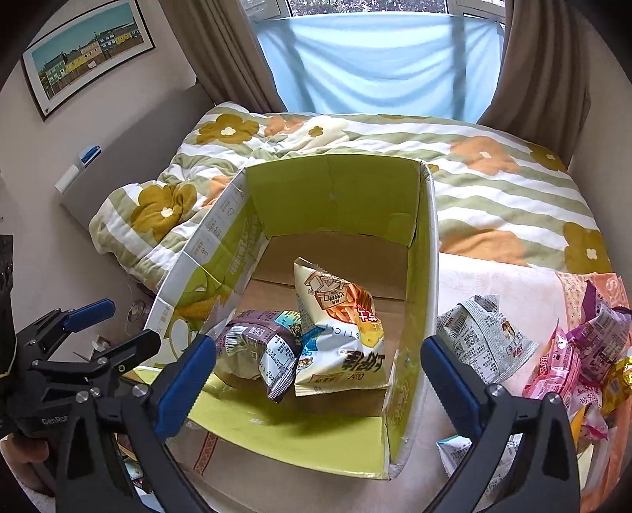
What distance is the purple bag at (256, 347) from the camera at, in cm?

about 21.1 cm

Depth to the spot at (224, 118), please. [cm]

about 100.2 cm

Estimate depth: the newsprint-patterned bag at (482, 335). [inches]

about 7.2 in

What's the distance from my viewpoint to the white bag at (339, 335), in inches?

about 7.3 in

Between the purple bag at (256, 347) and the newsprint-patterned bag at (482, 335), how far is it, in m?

about 0.214 m

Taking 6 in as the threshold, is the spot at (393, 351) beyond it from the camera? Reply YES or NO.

YES

